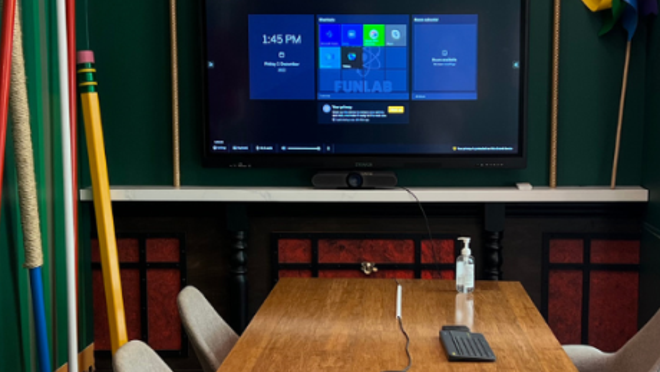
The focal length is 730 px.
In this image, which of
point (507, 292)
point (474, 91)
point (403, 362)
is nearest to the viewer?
point (403, 362)

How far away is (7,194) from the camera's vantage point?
2866mm

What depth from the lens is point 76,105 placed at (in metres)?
3.35

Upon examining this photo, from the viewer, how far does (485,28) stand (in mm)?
3094

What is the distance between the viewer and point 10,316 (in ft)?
9.81

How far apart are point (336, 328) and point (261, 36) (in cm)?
148

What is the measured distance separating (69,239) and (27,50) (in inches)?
32.3

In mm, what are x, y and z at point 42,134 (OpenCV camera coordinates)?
(-1184, -226, 3165)

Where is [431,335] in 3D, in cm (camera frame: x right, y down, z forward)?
(30, 44, 217)

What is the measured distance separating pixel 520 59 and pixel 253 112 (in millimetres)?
1211

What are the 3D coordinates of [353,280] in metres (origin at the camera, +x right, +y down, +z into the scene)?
(0.10, 0.36, 2.84)

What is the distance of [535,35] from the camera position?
321 centimetres

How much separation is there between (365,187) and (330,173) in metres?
0.17

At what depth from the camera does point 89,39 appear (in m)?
3.49

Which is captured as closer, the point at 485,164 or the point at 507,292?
the point at 507,292

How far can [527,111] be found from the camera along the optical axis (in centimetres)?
317

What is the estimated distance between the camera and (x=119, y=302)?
3280mm

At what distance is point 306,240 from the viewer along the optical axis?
134 inches

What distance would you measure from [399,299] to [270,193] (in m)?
0.96

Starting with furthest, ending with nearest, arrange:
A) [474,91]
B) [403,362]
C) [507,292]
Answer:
1. [474,91]
2. [507,292]
3. [403,362]

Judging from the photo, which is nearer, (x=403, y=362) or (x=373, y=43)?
(x=403, y=362)

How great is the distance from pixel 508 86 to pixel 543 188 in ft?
1.62
